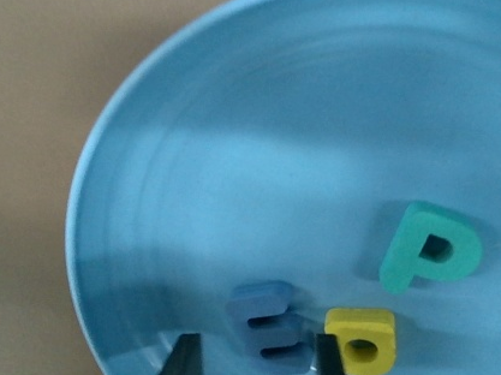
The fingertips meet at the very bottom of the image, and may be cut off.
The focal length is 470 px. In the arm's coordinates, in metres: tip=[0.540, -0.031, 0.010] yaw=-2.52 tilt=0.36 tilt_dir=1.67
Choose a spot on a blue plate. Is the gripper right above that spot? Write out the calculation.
Blue plate: pixel (267, 148)
Where the gripper would land: (260, 349)
Offset right in the picture ≈ 0.003 m
Offset up in the picture ≈ 0.075 m
Picture right, in the arm's axes = (cos(yaw), sin(yaw)) = (cos(-2.52), sin(-2.52)) = (-0.813, -0.582)
Picture up, in the arm's axes = (-sin(yaw), cos(yaw)) = (0.582, -0.813)
Move = offset right × picture right + offset up × picture up = 0.003 × (-0.813, -0.582) + 0.075 × (0.582, -0.813) = (0.041, -0.063) m
Target = tip + move = (0.540, -0.031) + (0.041, -0.063) = (0.581, -0.094) m
Length of the move = √(0.041² + (-0.063)²) = 0.075 m
Lined up (within 0.02 m)? 0.075 ≥ 0.02, so no
